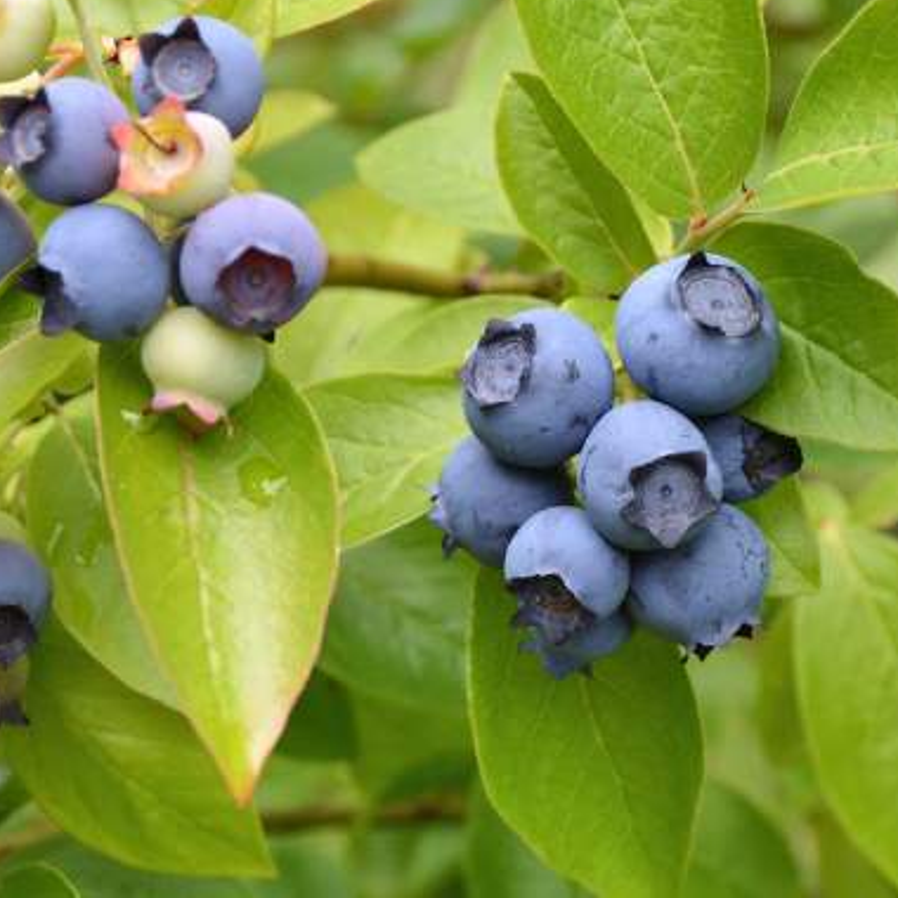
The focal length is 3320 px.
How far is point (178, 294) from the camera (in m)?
0.32
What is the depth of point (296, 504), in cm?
32.2
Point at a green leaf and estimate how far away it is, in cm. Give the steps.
Location: (223, 554)
Opposite edges: (128, 346), (251, 795)
Size in pixels = sqrt((251 - 128)**2 + (795 - 346)**2) = 466 px
Real size ~ 4.5 cm
Distance = focal length * real size / size in pixels = 3320 * 4.5 / 466 = 32.1 cm
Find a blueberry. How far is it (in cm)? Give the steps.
Location: (537, 386)
Opposite edges: (502, 459), (568, 315)
Size in pixels = sqrt((568 - 502)**2 + (459 - 315)**2) = 158 px
Real size ~ 1.5 cm
Distance = focal length * real size / size in pixels = 3320 * 1.5 / 158 = 31.5 cm
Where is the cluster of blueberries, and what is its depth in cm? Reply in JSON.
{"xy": [79, 171], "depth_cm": 31.5}
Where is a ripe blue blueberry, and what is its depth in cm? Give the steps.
Location: (698, 334)
Opposite edges: (627, 287), (769, 379)
Size in pixels = sqrt((769 - 627)**2 + (379 - 287)**2) = 169 px
Real size ~ 1.6 cm
Distance = focal length * real size / size in pixels = 3320 * 1.6 / 169 = 31.4 cm
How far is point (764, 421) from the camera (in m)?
0.33
